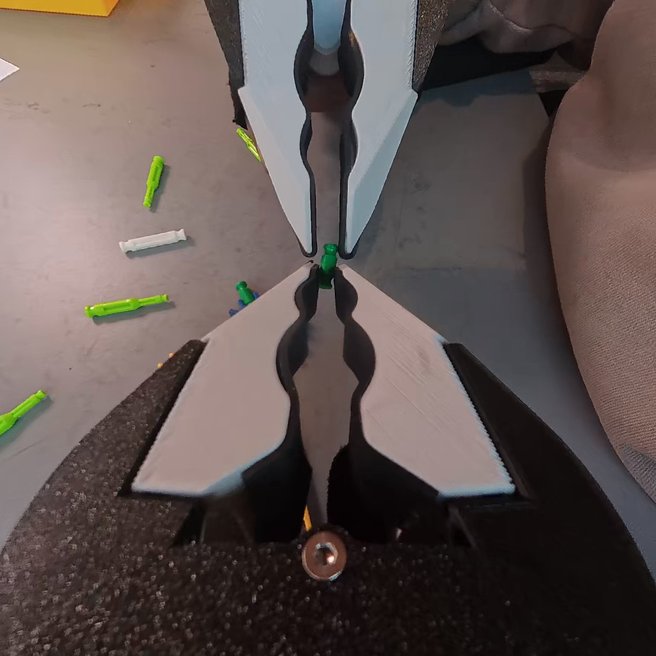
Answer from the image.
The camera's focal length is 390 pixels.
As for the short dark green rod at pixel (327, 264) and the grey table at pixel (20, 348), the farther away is the grey table.
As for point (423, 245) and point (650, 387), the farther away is point (423, 245).
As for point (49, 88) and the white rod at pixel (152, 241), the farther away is point (49, 88).
